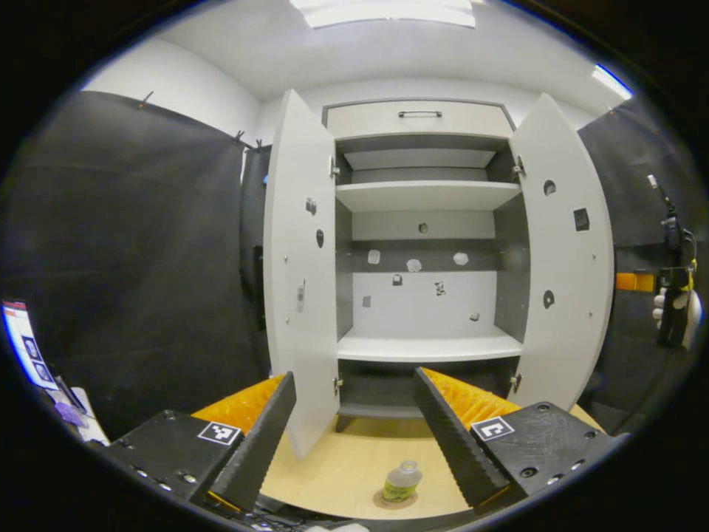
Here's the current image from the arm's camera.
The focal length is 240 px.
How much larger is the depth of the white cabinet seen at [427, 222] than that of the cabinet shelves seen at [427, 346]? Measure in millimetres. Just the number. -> 176
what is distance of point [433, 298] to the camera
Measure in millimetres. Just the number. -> 711
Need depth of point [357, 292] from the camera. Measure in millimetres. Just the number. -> 760
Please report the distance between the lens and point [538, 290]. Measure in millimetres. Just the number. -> 377
